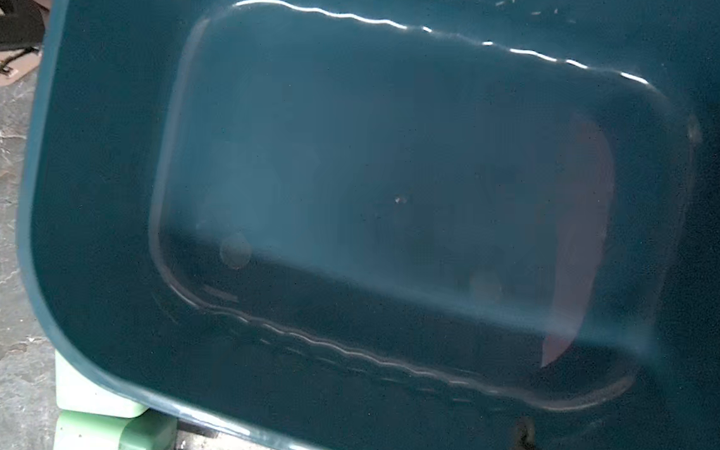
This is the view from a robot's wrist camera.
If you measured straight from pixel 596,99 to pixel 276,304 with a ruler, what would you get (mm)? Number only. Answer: 160
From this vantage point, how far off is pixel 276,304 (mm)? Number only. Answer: 191
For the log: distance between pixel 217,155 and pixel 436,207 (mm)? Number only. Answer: 102
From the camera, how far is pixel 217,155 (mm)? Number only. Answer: 195
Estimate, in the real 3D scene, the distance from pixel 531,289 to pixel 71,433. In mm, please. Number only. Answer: 208
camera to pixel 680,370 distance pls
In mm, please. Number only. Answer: 170
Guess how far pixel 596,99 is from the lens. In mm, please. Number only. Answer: 191
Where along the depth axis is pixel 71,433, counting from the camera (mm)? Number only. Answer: 169
